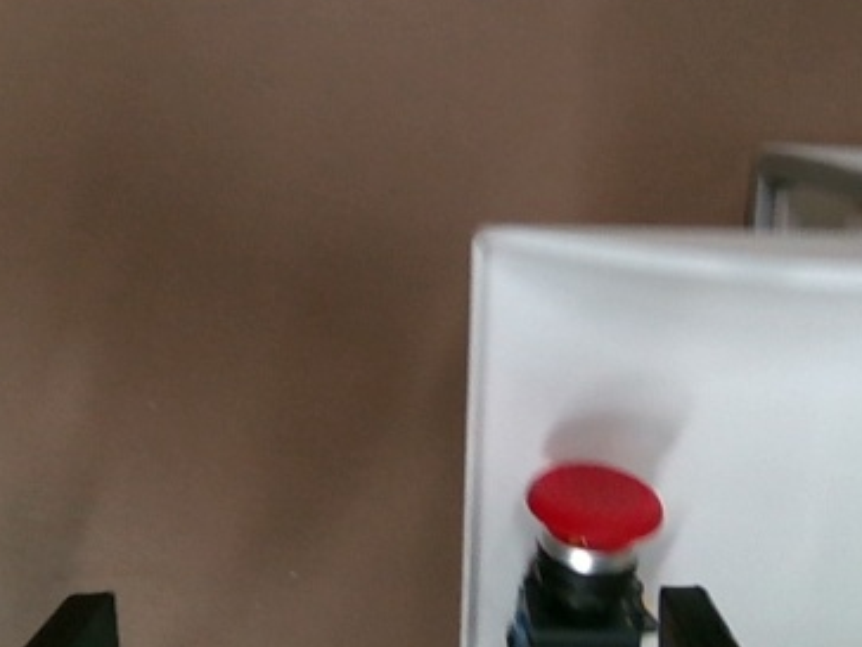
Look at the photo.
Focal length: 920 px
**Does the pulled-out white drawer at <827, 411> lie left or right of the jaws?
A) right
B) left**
A

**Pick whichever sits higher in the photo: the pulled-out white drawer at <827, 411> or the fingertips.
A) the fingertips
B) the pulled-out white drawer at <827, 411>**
B

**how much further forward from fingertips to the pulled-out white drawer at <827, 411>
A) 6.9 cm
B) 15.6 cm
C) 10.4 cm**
C

